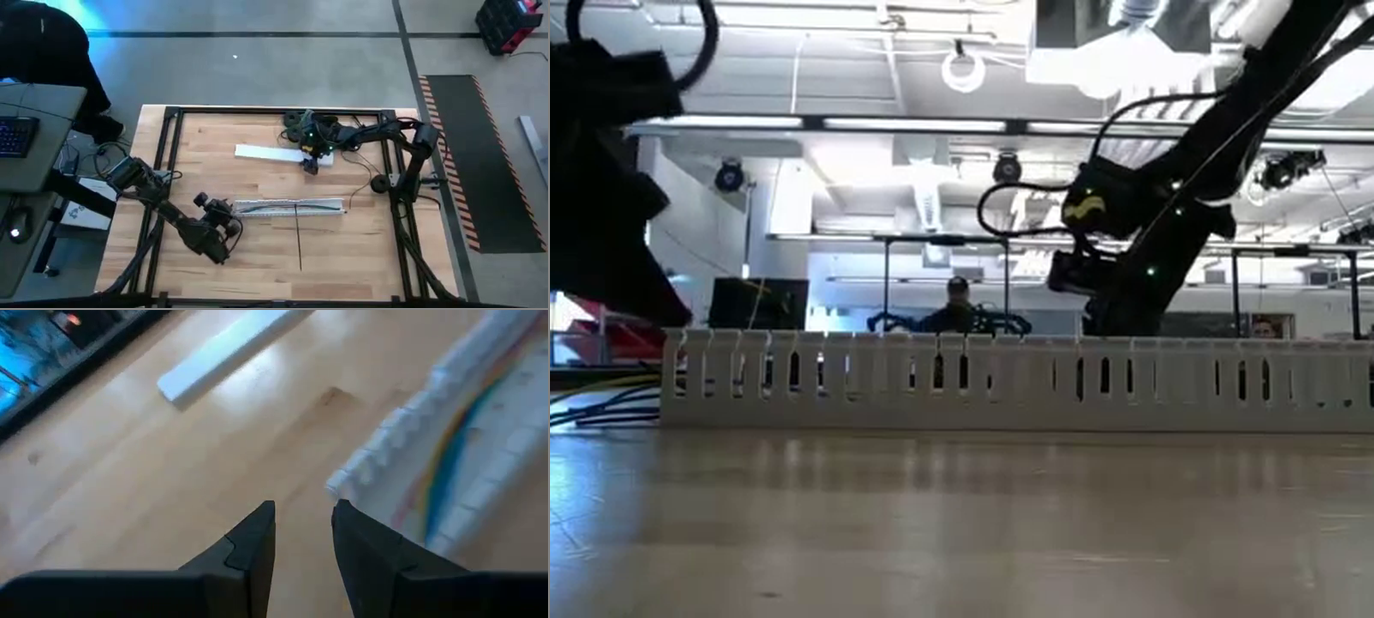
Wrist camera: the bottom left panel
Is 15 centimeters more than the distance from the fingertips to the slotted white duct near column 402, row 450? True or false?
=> True
